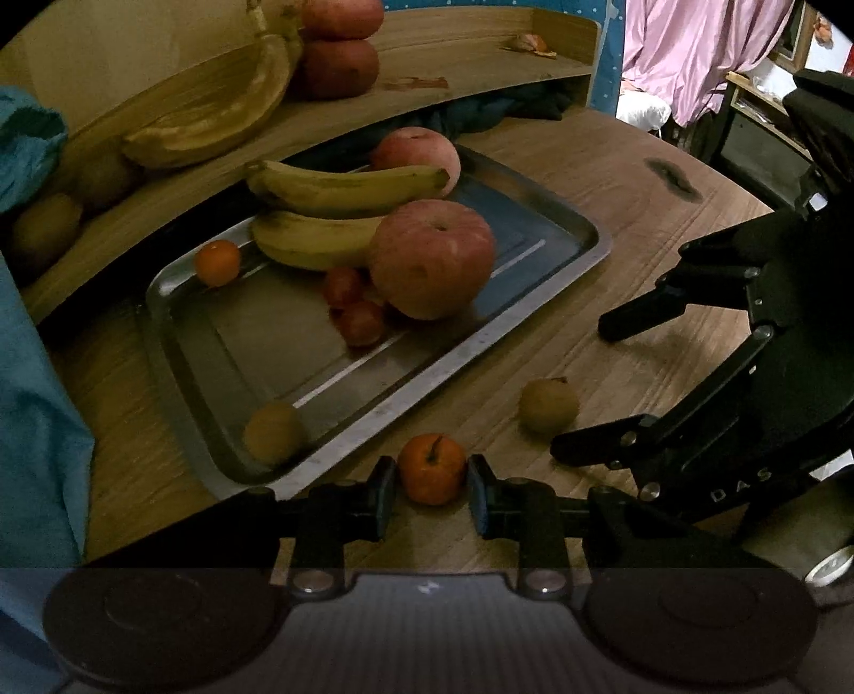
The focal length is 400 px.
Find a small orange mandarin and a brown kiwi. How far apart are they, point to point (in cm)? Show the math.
Small orange mandarin: at (432, 469), depth ≈ 15.2 cm
Brown kiwi: at (549, 405), depth ≈ 16.7 cm
Difference across the image ≈ 5.6 cm
Depth difference = 16.7 - 15.2 = 1.5 cm
Total distance = √(difference across the image² + depth difference²) = √(5.6² + 1.5²) = 5.8 cm
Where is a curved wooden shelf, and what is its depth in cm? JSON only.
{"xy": [453, 85], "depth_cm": 29.3}
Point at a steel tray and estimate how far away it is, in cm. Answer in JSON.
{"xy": [176, 341], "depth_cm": 20.9}
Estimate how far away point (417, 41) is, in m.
0.321
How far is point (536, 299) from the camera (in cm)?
21.2
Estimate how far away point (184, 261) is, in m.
0.234
